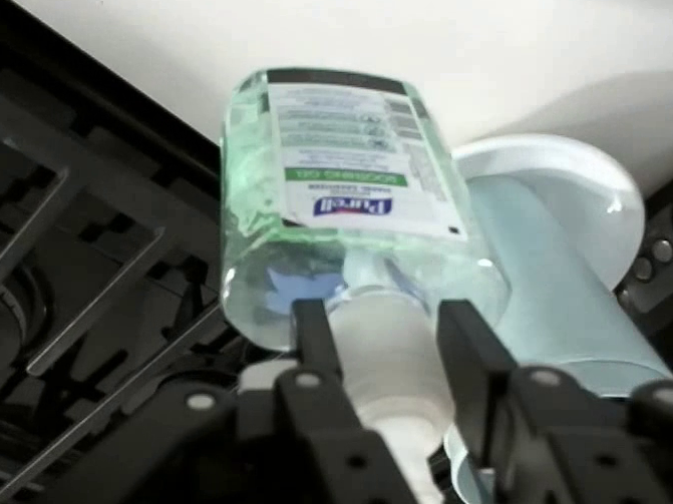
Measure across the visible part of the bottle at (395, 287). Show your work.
Actual size ≈ 6.9 cm
Endpoints: (222, 286), (508, 288)
Apparent size = sqrt((508 - 222)^2 + (288 - 286)^2) = 286 px
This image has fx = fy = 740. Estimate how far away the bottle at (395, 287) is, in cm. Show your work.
Depth = focal length * actual size / apparent size = 740 * 6.9 / 286 = 17.9 cm
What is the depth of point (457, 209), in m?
0.179
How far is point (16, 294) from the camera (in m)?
0.415
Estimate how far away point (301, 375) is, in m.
0.128
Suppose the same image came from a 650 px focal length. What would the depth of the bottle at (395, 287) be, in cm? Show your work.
Depth = focal length * actual size / apparent size = 650 * 6.9 / 286 = 15.7 cm
